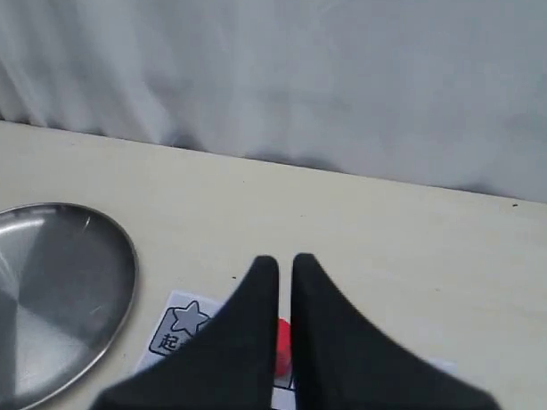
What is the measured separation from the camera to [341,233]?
1.818 feet

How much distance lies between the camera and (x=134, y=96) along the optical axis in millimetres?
614

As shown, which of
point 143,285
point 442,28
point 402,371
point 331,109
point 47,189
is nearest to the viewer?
point 402,371

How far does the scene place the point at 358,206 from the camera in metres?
0.586

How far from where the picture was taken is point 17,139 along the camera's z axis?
0.682 meters

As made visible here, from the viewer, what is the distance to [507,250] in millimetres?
540

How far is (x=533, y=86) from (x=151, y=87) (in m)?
0.465

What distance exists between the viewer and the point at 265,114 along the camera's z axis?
58.5 centimetres

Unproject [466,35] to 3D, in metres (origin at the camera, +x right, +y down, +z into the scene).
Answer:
(0.198, -0.175, 0.449)

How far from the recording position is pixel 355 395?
2.19 inches

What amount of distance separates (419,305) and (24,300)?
1.423 feet

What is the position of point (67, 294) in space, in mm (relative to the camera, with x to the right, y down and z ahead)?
(-230, 100, 498)

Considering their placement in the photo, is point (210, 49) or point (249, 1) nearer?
point (249, 1)

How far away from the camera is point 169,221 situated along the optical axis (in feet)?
1.867

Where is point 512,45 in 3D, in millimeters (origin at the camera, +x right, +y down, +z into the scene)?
(244, -163, 446)

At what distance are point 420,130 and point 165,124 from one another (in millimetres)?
357

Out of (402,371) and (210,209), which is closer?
(402,371)

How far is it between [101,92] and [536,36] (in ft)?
1.777

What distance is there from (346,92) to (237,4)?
0.535ft

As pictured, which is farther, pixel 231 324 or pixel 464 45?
pixel 464 45

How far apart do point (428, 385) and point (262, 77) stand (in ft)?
1.699

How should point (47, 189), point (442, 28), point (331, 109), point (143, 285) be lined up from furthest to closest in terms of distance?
point (47, 189) → point (331, 109) → point (143, 285) → point (442, 28)

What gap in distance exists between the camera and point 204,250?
53.8cm
